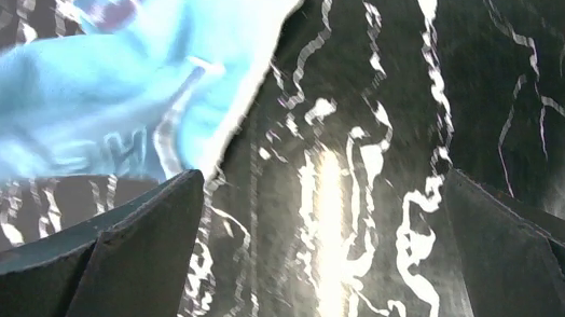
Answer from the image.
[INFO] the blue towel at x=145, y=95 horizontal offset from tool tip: Left: 140 mm
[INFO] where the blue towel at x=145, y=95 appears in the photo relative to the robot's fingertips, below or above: Above
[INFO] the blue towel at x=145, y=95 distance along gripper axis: 150 mm
